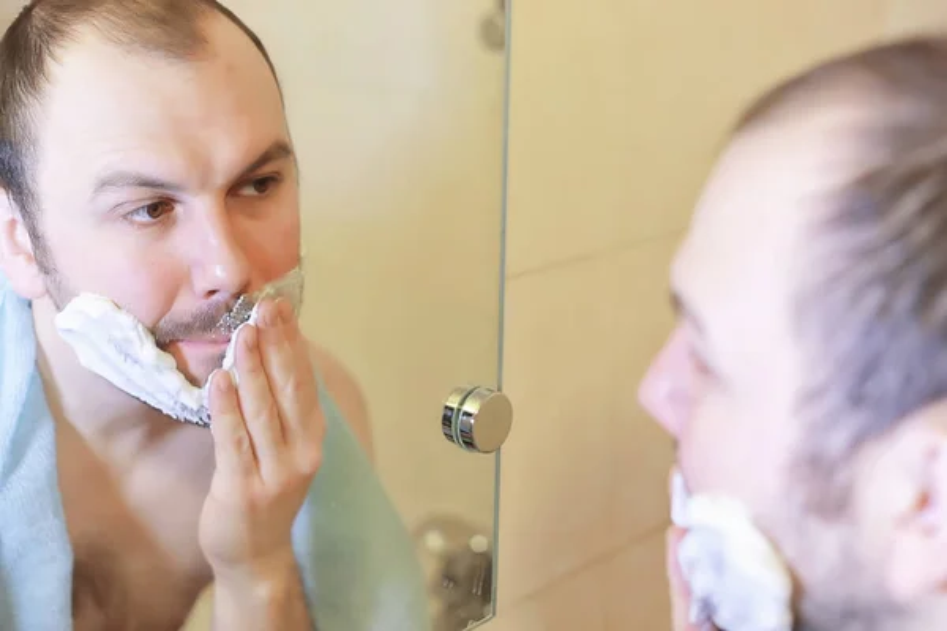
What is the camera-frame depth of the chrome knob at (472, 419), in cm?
70.3
